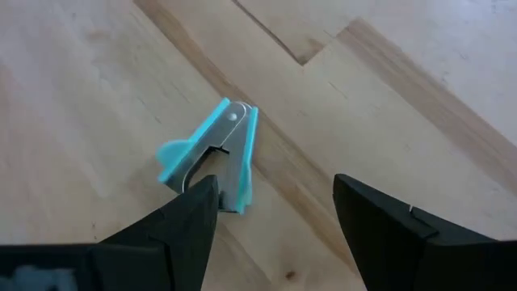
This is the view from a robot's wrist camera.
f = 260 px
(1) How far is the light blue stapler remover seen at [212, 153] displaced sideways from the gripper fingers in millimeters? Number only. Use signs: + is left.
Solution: 33
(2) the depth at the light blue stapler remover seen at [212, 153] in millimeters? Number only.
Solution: 131
